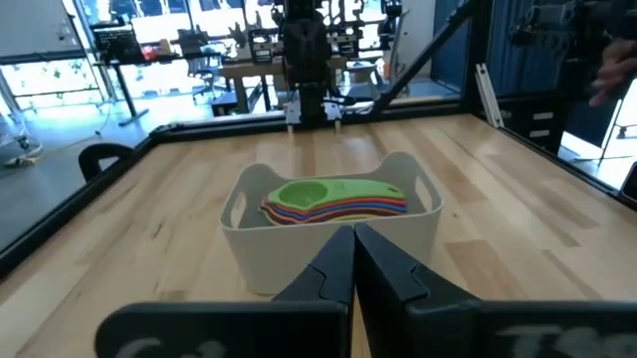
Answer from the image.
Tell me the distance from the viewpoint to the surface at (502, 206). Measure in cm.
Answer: 39.9 cm
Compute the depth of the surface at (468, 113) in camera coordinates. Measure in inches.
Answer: 29.4 in
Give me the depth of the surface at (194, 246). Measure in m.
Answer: 0.383 m
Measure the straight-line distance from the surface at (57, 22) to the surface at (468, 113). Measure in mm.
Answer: 5105 mm
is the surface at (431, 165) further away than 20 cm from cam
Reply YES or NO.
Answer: YES
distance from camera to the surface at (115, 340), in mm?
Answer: 36 mm
